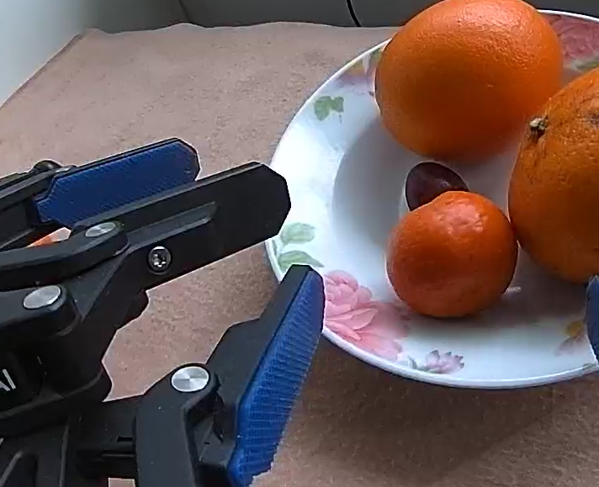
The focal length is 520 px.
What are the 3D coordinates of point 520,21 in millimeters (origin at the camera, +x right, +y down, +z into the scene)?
(77, -79, 161)

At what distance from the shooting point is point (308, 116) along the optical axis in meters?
0.22

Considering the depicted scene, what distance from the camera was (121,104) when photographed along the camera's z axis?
36.0 cm

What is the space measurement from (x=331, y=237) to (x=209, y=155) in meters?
0.12

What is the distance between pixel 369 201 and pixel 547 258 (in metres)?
0.09

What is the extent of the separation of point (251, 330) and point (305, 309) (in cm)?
1.6

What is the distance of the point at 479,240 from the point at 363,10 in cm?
37.9

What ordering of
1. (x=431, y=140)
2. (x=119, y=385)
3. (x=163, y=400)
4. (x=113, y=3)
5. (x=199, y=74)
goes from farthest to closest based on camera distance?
(x=113, y=3)
(x=199, y=74)
(x=119, y=385)
(x=431, y=140)
(x=163, y=400)

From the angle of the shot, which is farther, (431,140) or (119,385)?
(119,385)

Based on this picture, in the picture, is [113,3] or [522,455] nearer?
[522,455]

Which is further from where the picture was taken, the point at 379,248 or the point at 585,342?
the point at 379,248

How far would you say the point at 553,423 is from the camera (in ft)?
0.46

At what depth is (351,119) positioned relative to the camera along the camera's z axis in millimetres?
223

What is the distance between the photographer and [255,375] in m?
0.09

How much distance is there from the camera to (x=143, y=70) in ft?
1.24

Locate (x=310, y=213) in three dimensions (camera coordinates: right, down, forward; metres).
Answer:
(0.004, -0.012, 0.199)

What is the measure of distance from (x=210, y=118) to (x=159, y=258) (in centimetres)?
20.9

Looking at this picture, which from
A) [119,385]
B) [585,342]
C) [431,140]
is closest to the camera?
[585,342]

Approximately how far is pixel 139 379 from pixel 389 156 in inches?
5.83

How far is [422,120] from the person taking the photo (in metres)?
0.18

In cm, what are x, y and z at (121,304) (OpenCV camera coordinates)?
(-3.6, 1.3, 9.9)

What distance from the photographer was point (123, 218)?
11.2 centimetres

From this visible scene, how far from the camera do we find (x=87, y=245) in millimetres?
100
